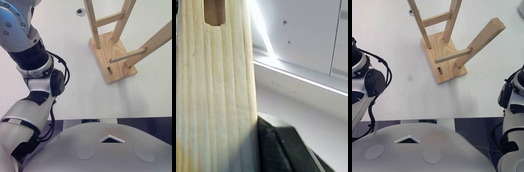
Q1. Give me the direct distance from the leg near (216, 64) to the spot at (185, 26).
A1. 2.6 centimetres.

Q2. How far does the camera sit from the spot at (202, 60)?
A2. 8.9 centimetres.

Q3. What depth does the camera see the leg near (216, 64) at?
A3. 9.0 centimetres.

